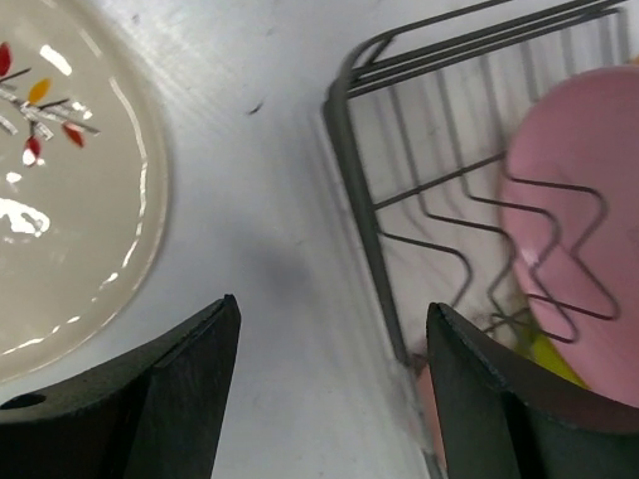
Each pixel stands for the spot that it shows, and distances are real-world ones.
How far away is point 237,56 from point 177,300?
135 mm

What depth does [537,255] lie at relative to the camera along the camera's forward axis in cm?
31.1

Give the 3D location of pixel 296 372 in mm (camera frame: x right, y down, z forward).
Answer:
(-14, 84, 310)

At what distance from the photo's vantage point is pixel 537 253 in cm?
31.0

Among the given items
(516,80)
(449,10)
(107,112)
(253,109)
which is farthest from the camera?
(516,80)

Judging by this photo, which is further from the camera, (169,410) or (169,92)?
(169,92)

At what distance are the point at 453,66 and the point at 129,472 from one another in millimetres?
282

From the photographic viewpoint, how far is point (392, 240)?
0.31 meters

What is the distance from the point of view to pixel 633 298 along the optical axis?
248 mm

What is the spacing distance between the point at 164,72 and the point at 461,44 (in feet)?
0.56

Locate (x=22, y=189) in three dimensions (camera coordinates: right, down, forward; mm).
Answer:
(-142, -24, 244)

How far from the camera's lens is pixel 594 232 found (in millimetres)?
257

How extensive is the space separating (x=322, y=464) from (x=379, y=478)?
1.95 inches

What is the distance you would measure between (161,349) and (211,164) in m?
0.18

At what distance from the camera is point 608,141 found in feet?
0.73

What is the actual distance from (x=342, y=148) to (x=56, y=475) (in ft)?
0.77

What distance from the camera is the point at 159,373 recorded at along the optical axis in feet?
0.30

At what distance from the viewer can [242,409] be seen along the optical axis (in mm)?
304

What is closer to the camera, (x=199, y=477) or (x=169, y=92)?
(x=199, y=477)

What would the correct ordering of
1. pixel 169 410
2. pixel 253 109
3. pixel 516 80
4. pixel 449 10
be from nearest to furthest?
1. pixel 169 410
2. pixel 253 109
3. pixel 449 10
4. pixel 516 80

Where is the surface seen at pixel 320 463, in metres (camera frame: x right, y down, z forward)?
(0.001, 0.152, 0.331)

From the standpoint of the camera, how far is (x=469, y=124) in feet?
1.01

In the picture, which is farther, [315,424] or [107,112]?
[315,424]
